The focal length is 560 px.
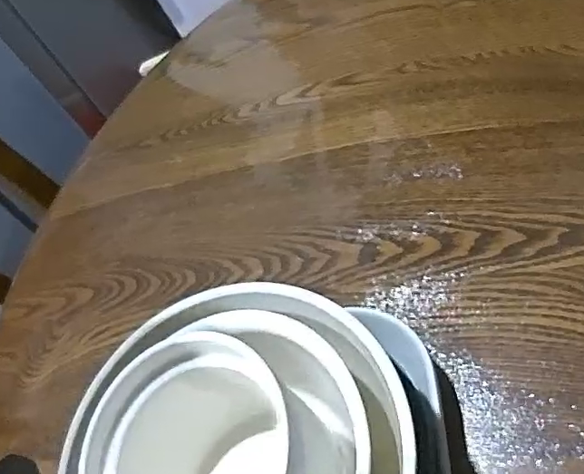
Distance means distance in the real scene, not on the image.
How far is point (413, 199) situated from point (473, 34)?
15.5cm

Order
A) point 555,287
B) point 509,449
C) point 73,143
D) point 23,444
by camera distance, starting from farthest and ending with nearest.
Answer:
point 73,143 → point 23,444 → point 555,287 → point 509,449

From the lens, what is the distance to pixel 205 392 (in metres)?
0.18

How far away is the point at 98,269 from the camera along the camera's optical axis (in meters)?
0.36

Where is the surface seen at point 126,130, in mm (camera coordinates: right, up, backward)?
(-141, 95, -464)

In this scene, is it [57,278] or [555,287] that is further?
[57,278]

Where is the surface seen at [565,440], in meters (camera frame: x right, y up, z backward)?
(0.103, -0.074, -0.183)

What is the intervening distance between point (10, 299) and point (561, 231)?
1.242 ft

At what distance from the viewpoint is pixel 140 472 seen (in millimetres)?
171

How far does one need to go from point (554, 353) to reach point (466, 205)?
0.300 ft

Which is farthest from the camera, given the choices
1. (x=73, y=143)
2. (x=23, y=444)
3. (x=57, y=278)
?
(x=73, y=143)

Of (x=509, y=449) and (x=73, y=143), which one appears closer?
(x=509, y=449)

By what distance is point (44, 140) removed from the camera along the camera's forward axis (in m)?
1.13

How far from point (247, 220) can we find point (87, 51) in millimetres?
991

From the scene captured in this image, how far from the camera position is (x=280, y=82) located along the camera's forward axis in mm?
407

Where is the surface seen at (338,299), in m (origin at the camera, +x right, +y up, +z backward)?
(0.022, -0.030, -0.265)

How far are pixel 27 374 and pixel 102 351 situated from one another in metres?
0.07

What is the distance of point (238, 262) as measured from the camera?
309mm

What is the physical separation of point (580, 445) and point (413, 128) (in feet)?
0.66

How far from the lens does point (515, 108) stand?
30.0cm

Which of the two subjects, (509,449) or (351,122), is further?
(351,122)

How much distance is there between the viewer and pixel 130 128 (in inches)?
18.32

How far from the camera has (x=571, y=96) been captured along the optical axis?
29.0cm
